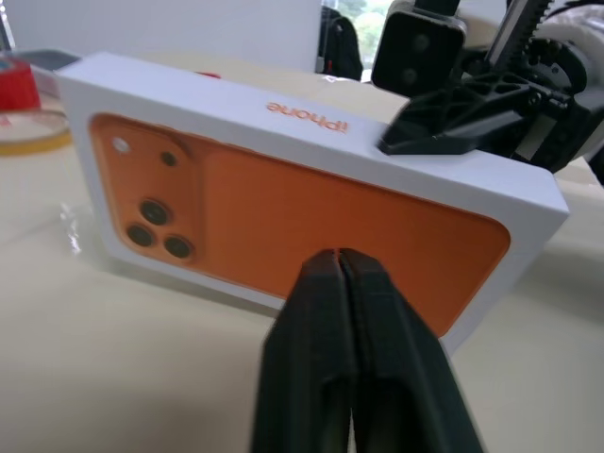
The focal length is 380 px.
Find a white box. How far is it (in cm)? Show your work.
Location: (277, 178)
Edges: (78, 151), (529, 264)
Span in pixels = sqrt((529 - 78)**2 + (264 - 151)**2) = 465 px
True span ~ 17.3 cm
Depth = focal length * true span / span in pixels = 380 * 17.3 / 465 = 14.1 cm
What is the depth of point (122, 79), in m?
0.130
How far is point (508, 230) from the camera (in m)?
0.122
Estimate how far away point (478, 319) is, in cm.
15.0
